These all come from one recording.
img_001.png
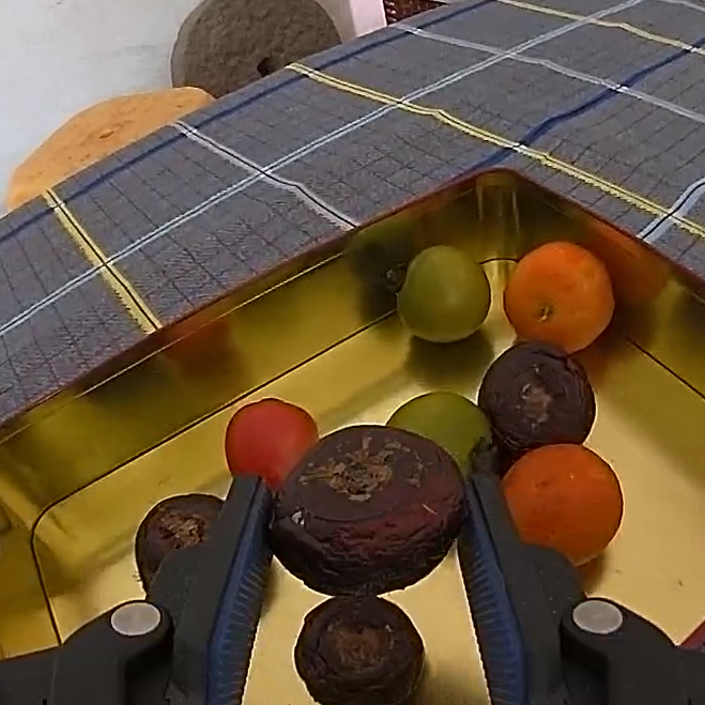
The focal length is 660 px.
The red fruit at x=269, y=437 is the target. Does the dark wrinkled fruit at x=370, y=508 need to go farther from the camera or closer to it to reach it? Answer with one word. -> farther
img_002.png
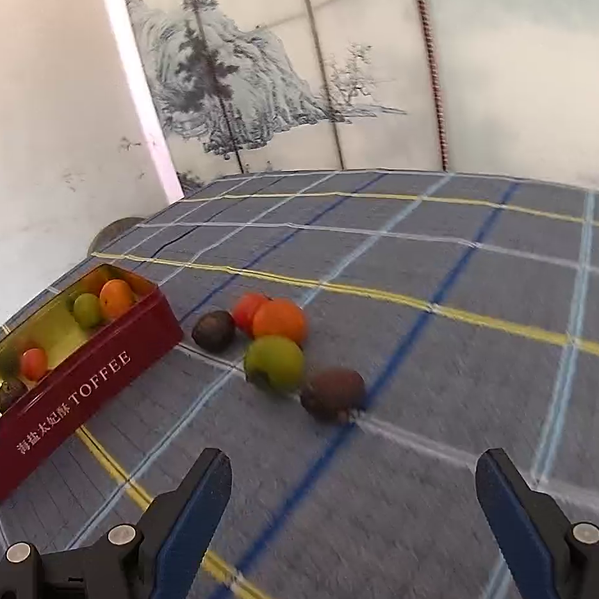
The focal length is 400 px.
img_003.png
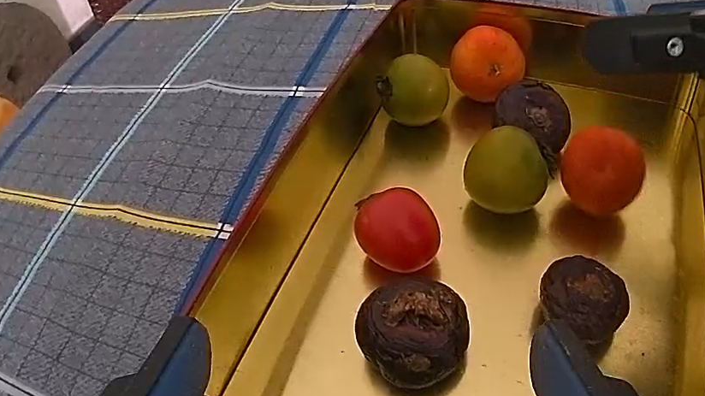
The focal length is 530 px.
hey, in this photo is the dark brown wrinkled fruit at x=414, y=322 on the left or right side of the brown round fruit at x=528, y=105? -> left
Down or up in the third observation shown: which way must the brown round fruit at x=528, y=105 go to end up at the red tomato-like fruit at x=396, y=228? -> down
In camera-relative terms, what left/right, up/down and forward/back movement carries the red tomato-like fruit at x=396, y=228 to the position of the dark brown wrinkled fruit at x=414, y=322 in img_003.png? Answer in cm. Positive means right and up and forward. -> +0.5, -2.8, -2.9
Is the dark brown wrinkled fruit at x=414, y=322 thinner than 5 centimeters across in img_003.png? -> Yes
